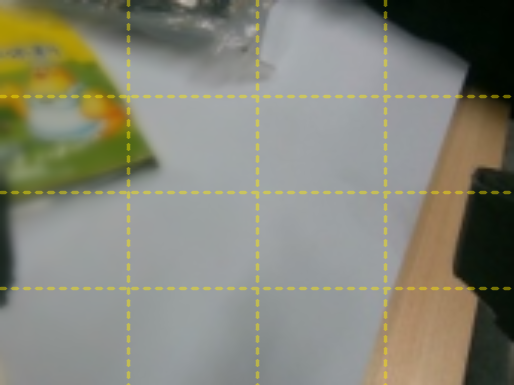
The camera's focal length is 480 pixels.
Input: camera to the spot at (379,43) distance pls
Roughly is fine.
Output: 409 millimeters
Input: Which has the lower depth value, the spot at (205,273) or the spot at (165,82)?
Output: The spot at (205,273)
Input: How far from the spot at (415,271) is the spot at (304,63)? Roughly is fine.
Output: 172 millimeters
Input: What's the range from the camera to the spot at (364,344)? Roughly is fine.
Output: 222 millimeters
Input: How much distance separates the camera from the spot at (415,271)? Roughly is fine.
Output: 283 millimeters
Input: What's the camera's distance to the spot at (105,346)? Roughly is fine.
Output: 191 millimeters
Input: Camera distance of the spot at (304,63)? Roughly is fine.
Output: 366 millimeters
